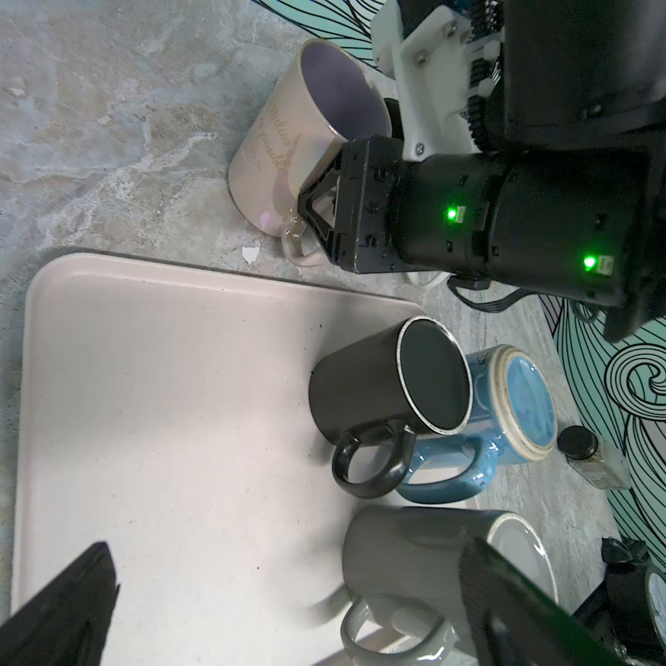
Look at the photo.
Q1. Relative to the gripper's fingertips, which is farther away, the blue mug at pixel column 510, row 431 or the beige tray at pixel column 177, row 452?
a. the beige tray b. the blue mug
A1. b. the blue mug

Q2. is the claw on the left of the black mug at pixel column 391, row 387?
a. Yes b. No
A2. a. Yes

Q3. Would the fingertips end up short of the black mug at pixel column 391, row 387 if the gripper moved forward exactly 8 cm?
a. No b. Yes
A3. b. Yes

